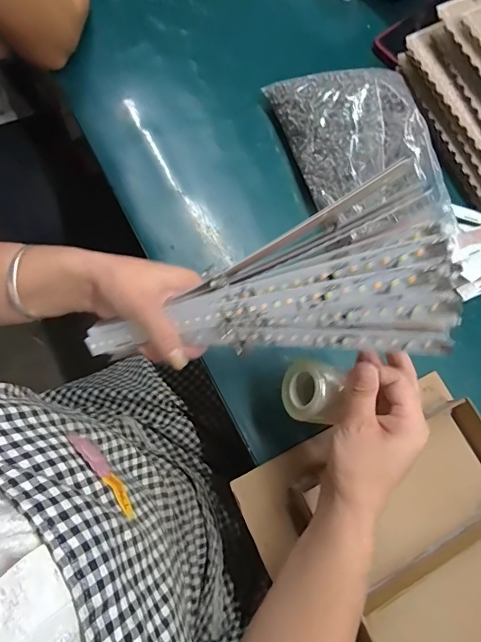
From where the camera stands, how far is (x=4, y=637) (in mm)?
175

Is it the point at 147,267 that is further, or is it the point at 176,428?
the point at 176,428

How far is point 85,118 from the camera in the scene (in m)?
0.511

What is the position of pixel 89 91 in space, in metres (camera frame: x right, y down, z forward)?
(-0.190, -0.288, 0.513)

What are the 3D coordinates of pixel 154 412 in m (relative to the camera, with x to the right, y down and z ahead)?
(-0.107, 0.114, 0.508)

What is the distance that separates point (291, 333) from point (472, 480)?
298 mm

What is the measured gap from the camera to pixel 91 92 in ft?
1.685

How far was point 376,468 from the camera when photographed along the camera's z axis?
29.8 cm

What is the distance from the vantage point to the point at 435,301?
24.4 centimetres

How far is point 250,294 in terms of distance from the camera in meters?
0.294

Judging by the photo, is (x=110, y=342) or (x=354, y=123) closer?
(x=110, y=342)

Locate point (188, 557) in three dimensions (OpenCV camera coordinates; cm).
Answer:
(-5.0, 23.0, 39.9)

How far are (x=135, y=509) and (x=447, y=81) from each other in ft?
1.915

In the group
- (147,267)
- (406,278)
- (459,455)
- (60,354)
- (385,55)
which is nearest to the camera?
(406,278)

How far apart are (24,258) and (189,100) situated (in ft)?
1.066

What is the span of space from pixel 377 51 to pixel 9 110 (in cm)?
59.2

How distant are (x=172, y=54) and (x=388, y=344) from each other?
49.7 cm

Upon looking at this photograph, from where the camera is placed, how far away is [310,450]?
413 mm

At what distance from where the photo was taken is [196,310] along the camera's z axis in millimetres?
320

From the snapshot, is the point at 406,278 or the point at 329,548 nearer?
the point at 406,278

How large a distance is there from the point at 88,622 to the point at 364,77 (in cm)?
55.5

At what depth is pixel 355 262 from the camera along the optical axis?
10.08 inches

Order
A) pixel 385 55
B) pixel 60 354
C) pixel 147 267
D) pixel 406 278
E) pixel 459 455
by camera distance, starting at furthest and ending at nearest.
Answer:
pixel 60 354
pixel 385 55
pixel 459 455
pixel 147 267
pixel 406 278
